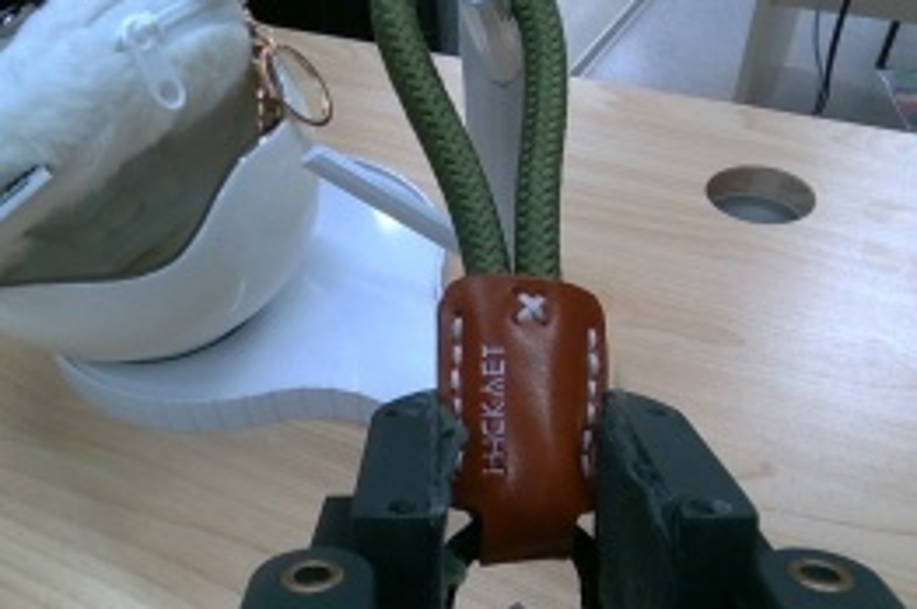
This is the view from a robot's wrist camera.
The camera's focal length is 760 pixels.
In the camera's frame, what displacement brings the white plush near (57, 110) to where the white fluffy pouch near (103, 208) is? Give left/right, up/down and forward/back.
0.0 centimeters to the right; 1.7 centimeters down; 2.3 centimeters forward
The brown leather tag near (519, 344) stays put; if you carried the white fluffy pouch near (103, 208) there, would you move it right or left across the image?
right
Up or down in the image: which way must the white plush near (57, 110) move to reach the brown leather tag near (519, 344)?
down
